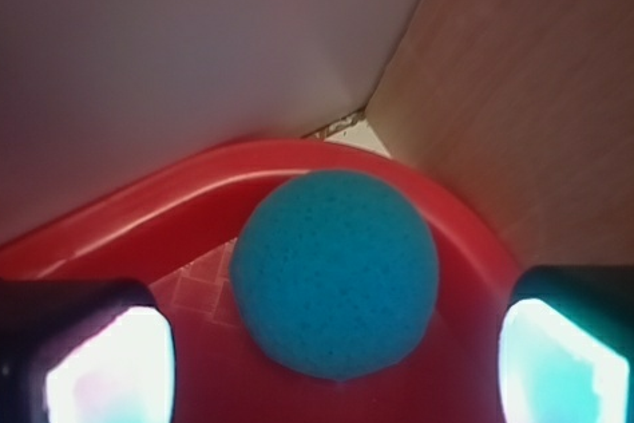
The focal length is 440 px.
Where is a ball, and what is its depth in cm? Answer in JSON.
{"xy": [336, 263], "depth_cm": 8.1}
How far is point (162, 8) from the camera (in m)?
0.07
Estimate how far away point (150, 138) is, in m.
0.09
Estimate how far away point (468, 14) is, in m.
0.09
